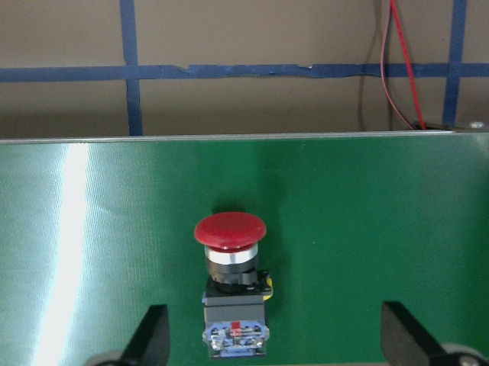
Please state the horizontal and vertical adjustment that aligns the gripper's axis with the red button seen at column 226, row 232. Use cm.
left 2.2 cm, then up 2.9 cm
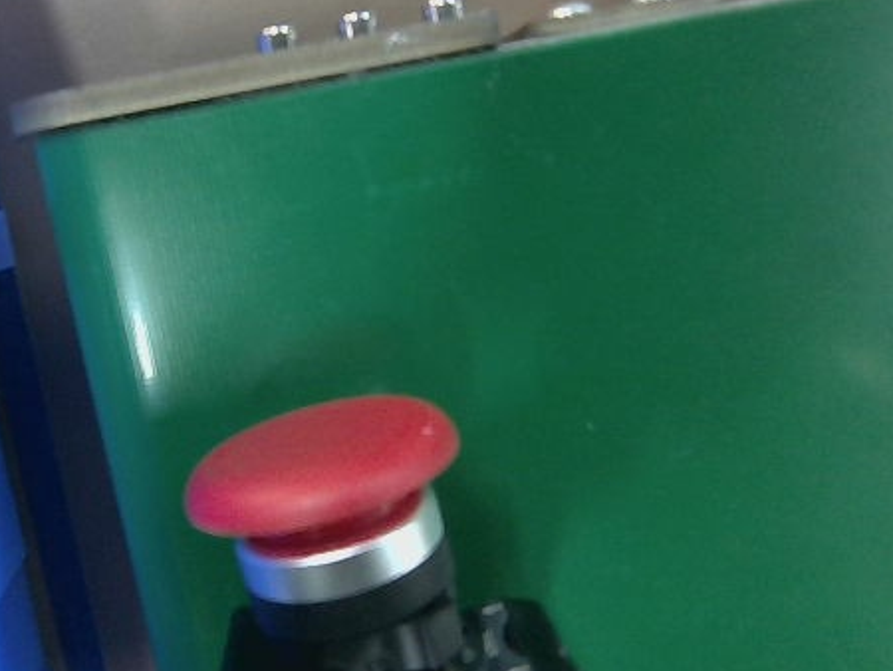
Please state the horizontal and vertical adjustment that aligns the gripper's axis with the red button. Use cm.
left 1.1 cm, then up 4.1 cm
